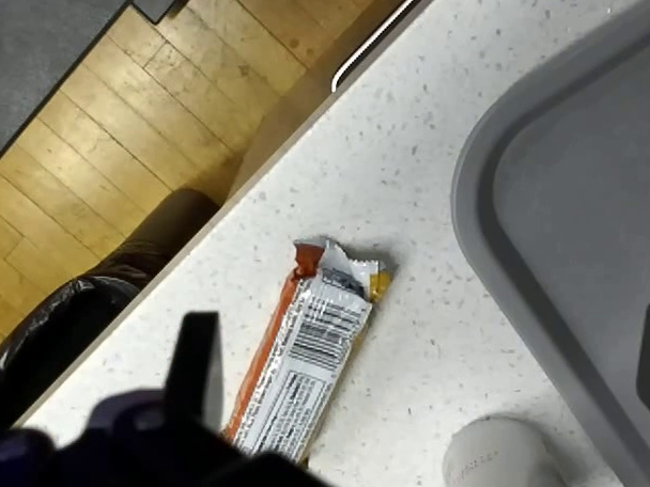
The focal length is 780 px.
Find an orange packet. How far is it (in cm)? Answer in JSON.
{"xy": [305, 359], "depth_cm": 35.9}
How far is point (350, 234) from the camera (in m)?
0.36
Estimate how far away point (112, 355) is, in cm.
39.4
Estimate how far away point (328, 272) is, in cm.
35.9
